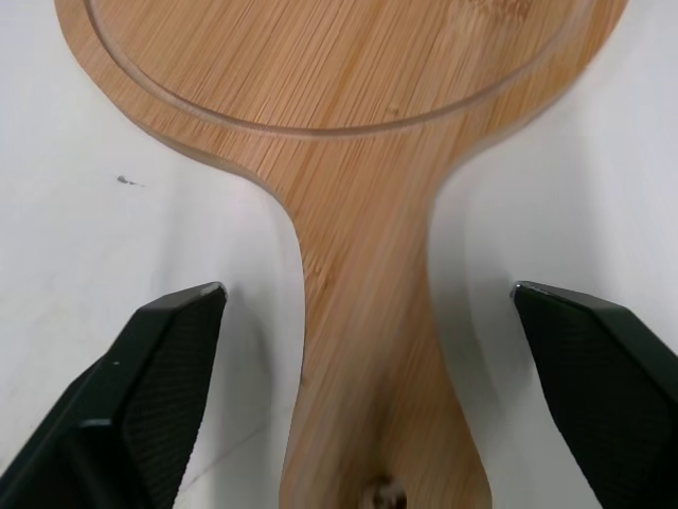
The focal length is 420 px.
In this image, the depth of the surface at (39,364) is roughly 11.0cm.
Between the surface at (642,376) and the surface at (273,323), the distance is 7.7cm.
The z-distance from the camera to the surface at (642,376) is 6.1cm.
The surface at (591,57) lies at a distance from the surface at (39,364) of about 17.3cm.
